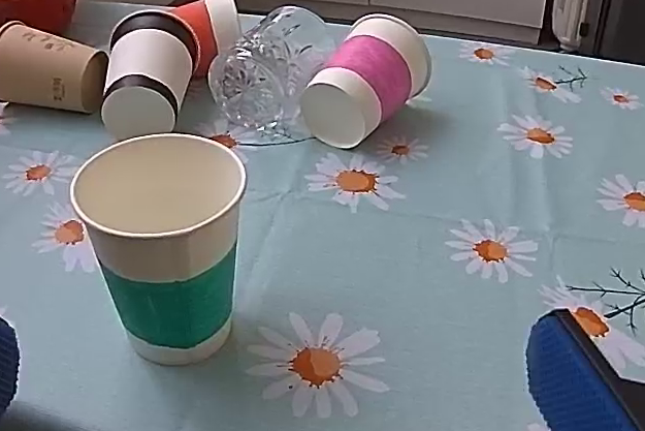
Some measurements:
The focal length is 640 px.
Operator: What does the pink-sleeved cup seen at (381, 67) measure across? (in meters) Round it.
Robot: 0.06 m.
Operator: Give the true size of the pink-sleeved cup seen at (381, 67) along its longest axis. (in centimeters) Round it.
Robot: 11 cm.
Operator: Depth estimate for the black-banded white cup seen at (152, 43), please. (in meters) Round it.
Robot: 0.47 m.
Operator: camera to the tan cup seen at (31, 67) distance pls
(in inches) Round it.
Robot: 19 in.
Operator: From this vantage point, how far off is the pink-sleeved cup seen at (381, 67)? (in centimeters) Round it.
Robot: 44 cm.
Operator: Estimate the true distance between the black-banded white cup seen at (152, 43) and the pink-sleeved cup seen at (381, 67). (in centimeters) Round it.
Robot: 17 cm.
